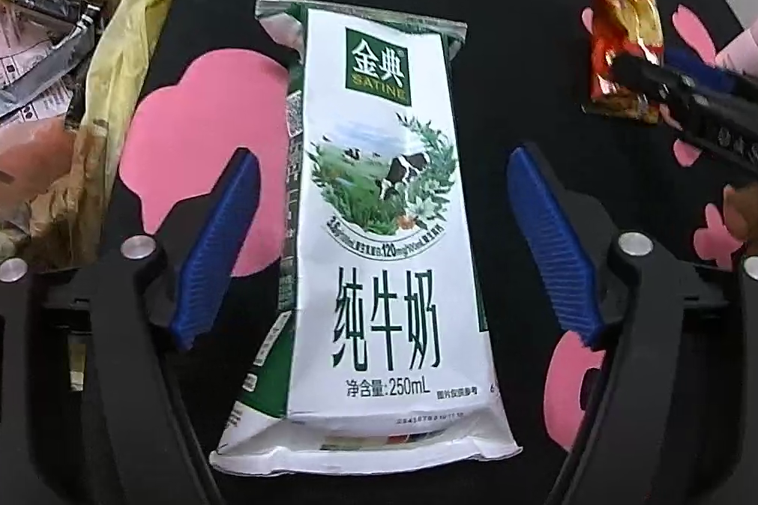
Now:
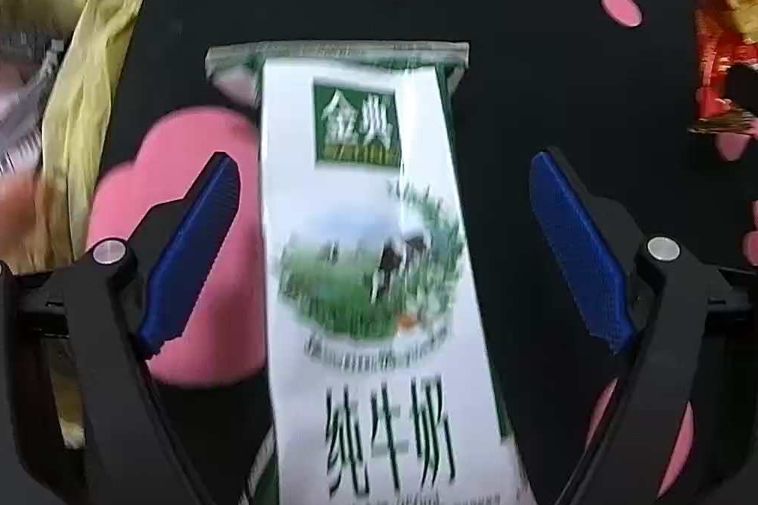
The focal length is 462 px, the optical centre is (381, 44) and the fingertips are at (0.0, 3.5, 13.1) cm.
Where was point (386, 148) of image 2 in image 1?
[399, 86]
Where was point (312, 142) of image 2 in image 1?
[343, 70]
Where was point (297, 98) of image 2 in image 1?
[333, 37]
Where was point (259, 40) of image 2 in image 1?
out of view
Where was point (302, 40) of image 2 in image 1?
[334, 3]
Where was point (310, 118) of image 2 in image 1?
[343, 53]
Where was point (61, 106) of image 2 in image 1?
[105, 62]
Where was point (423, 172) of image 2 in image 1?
[427, 111]
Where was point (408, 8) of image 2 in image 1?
out of view
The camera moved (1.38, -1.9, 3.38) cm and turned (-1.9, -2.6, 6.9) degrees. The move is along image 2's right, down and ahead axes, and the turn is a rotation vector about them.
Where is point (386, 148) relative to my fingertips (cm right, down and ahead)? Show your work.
Match in image 1: (399, 86)
Lens distortion: small
Without the rotation = (399, 86) rotated by (1.9, 2.6, -6.9) degrees = (424, 67)
Parallax in y = 67 - 148 = -81 px
Pixels from centre = 67 - 44 = 23 px
Depth = (focal length * move down - pixels from centre * move ahead) / parallax = (462 * (-1.9) - 23 * 3.38) / (-81) = (-877.8 - 77.74) / (-81) = -955.54 / (-81) = 11.8 cm
Right of the camera = (x - centre x) * depth / focal length = (386 - 381) * 11.8 / 462 = 0.1 cm
Down from the camera = (y - centre y) * depth / focal length = (148 - 44) * 11.8 / 462 = 2.7 cm
From the fingertips = (right, down, depth) - fingertips = (0.1, 2.7, 11.8) - (0.0, 3.5, 13.1) = (0.1, -0.8, -1.3) cm
Between the fingers? maybe
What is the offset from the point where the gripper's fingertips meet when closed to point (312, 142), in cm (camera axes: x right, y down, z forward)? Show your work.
Match in image 1: (343, 70)
Lens distortion: small
Without the rotation = (343, 70) rotated by (1.9, 2.6, -6.9) degrees = (366, 58)
Parallax in y = 58 - 142 = -84 px
Pixels from centre = 58 - 44 = 14 px
Depth = (focal length * move down - pixels from centre * move ahead) / parallax = (462 * (-1.9) - 14 * 3.38) / (-84) = (-877.8 - 47.32) / (-84) = -925.12 / (-84) = 11.0 cm
Right of the camera = (x - centre x) * depth / focal length = (312 - 381) * 11.0 / 462 = -1.6 cm
Down from the camera = (y - centre y) * depth / focal length = (142 - 44) * 11.0 / 462 = 2.3 cm
From the fingertips = (right, down, depth) - fingertips = (-1.6, 2.3, 11.0) - (0.0, 3.5, 13.1) = (-1.6, -1.2, -2.1) cm
Between the fingers? maybe
